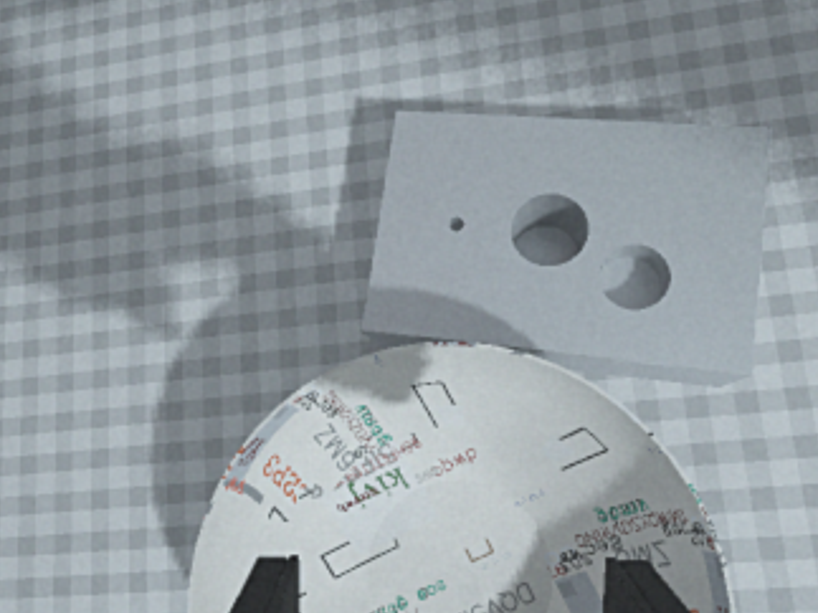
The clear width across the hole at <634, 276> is 1.0 inches.
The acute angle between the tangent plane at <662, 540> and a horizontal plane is 61°.
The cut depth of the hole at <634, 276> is 0.6 inches.
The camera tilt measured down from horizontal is 73°.
